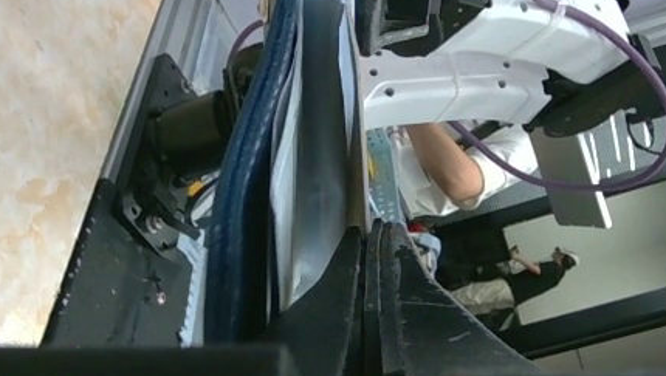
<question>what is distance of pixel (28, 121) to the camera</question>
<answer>Approximately 41.5 cm</answer>
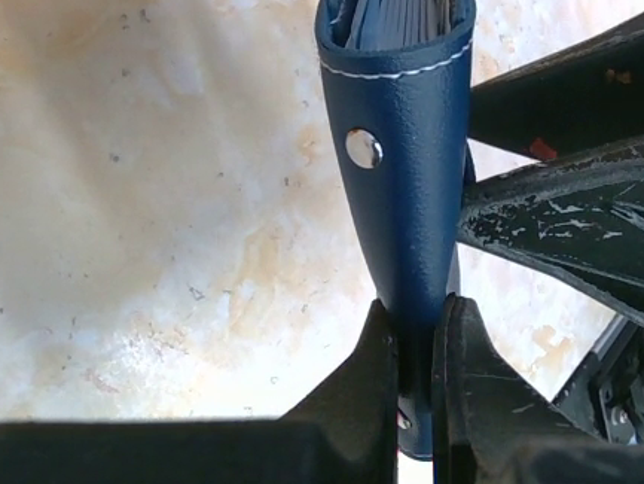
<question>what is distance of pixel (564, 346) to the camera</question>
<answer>Approximately 39.9 cm</answer>
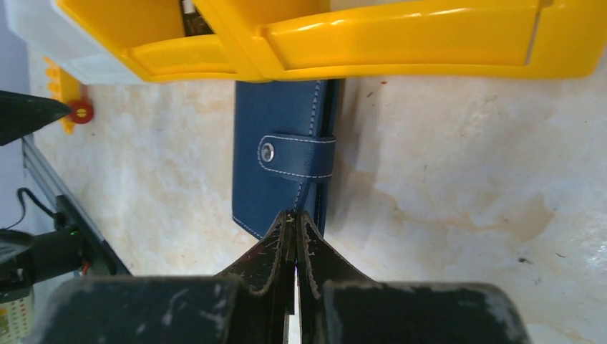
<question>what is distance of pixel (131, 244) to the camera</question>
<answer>Approximately 36.2 cm</answer>
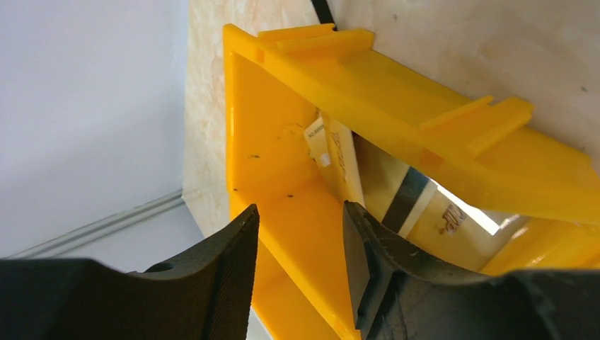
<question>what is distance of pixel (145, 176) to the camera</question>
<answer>Approximately 63.4 cm</answer>
